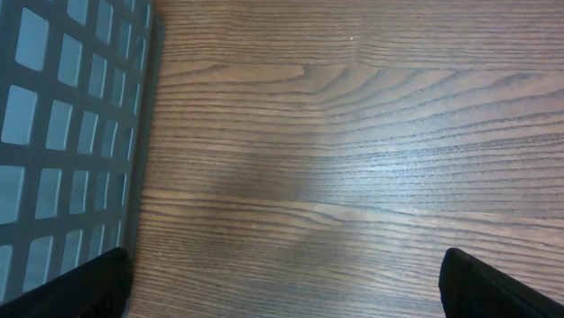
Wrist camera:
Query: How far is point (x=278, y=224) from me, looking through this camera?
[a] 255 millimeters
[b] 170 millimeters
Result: [a] 255 millimeters
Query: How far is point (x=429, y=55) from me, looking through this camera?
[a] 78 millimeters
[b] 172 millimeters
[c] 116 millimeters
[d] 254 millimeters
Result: [d] 254 millimeters
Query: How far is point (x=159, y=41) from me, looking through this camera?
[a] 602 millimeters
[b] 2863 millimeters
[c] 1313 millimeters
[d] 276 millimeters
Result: [d] 276 millimeters
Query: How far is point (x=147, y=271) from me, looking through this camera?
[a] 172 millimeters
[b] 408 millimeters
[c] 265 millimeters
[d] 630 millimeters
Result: [c] 265 millimeters
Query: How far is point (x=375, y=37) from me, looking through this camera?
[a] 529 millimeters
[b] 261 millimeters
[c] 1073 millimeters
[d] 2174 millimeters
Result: [b] 261 millimeters
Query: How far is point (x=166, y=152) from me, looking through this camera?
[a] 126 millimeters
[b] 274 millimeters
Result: [b] 274 millimeters
